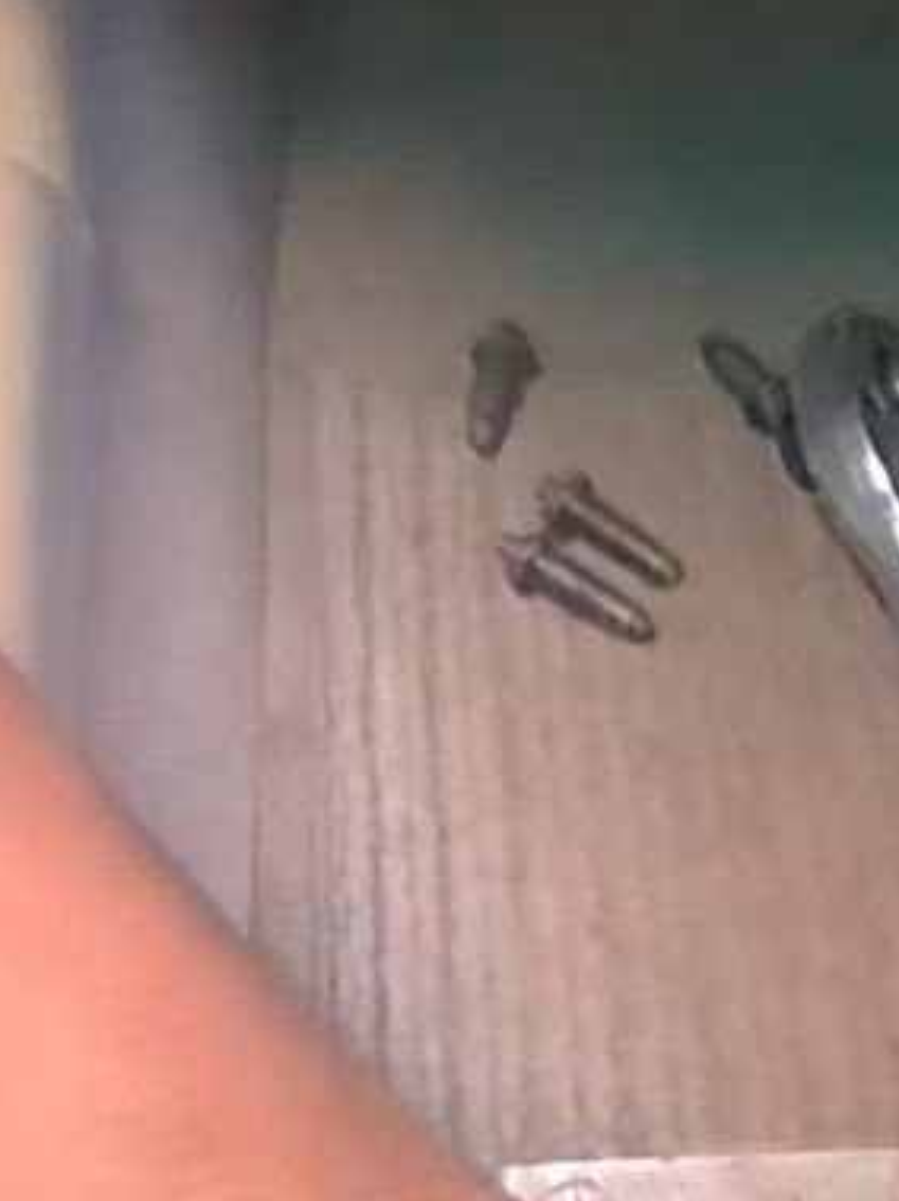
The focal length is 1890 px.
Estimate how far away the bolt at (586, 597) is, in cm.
42.4
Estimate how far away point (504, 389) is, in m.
0.474
